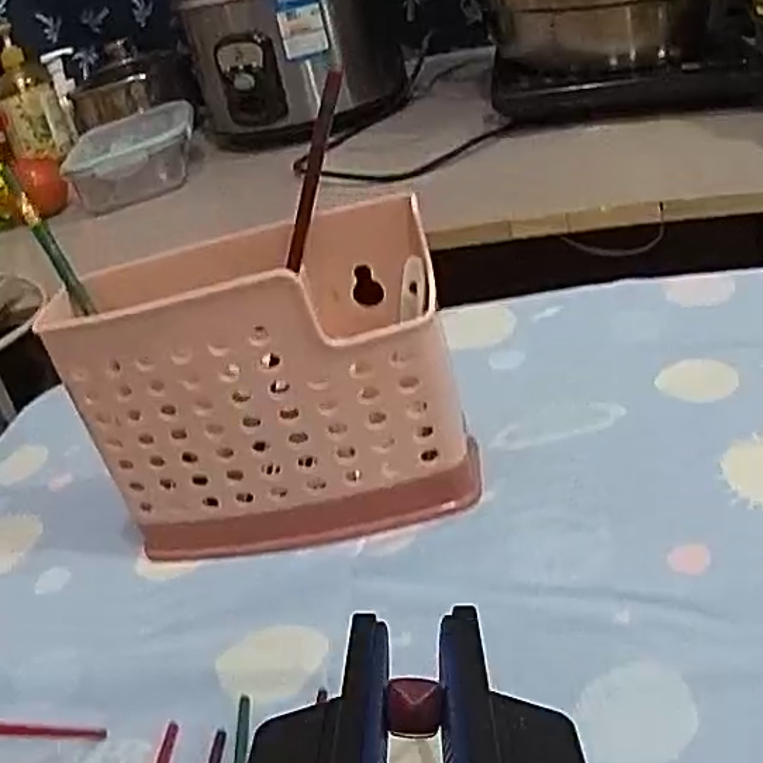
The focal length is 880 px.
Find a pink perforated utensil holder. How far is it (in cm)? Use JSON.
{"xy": [258, 404], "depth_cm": 39.5}
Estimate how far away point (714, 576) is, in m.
0.353
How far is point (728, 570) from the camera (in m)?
0.354
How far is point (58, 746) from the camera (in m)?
0.356
